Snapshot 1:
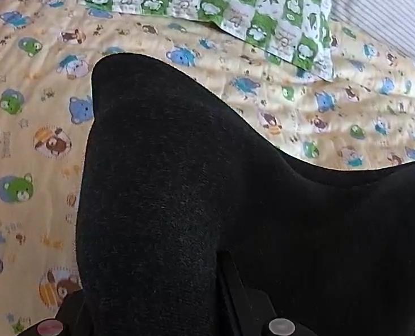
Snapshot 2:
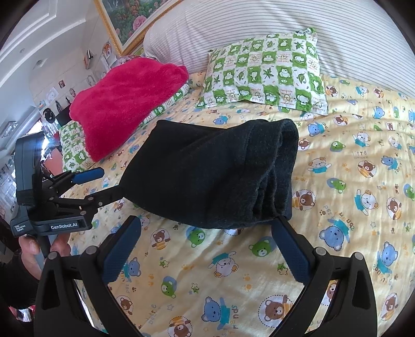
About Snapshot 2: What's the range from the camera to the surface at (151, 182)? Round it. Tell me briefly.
Roughly 20 cm.
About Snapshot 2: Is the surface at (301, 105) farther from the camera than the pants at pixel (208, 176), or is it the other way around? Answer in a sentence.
The surface at (301, 105) is the more distant one.
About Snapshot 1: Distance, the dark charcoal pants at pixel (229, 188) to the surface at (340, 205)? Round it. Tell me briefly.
Around 7 cm.
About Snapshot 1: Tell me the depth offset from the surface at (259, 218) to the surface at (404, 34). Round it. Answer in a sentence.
The surface at (404, 34) is 42 cm farther back.
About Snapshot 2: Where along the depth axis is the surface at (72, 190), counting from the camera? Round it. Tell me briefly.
About 40 cm.
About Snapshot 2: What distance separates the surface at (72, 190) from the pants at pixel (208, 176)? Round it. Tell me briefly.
Estimated: 52 cm.
